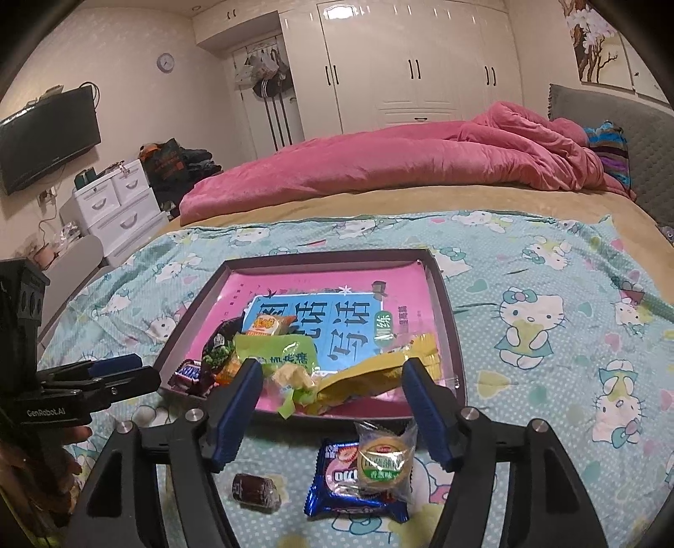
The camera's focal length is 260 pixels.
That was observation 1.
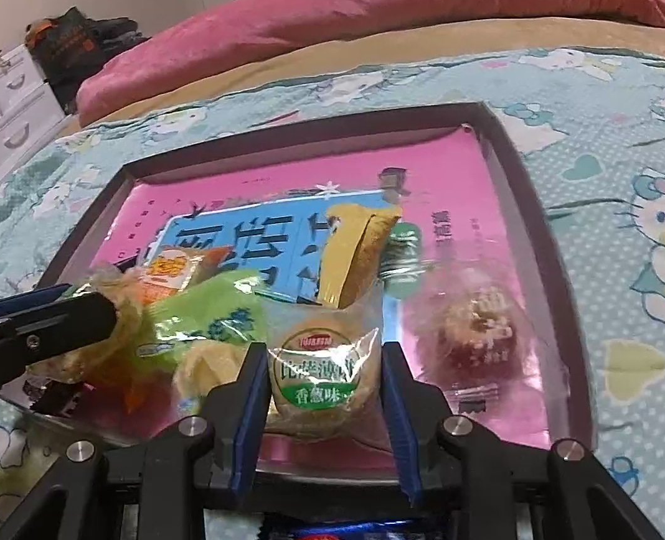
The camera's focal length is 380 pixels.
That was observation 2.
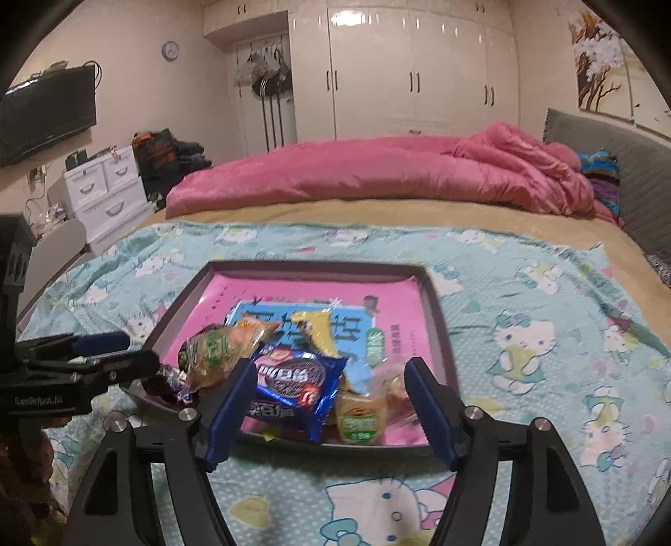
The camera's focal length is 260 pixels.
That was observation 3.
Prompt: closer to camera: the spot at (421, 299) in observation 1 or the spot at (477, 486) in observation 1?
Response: spot at (477, 486) in observation 1

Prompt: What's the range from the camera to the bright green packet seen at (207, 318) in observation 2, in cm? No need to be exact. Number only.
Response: 16

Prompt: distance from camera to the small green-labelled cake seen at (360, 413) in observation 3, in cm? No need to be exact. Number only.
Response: 16

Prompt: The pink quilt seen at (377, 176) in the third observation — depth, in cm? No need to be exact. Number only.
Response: 60

